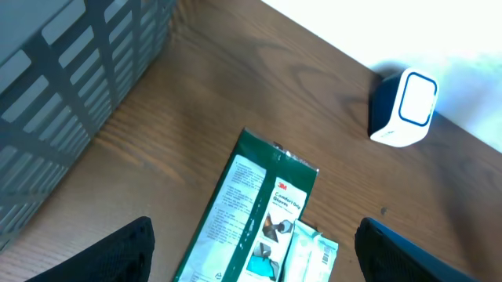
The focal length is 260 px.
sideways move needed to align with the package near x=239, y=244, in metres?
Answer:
Close to 0.017 metres to the left.
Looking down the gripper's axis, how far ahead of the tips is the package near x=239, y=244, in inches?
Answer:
6.7 inches.
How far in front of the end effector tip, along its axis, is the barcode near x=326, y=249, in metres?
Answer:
0.198 metres along the approach axis.
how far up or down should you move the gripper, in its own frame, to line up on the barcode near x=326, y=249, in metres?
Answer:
Move the gripper 0.239 metres down.
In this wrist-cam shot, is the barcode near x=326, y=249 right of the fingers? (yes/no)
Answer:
Yes
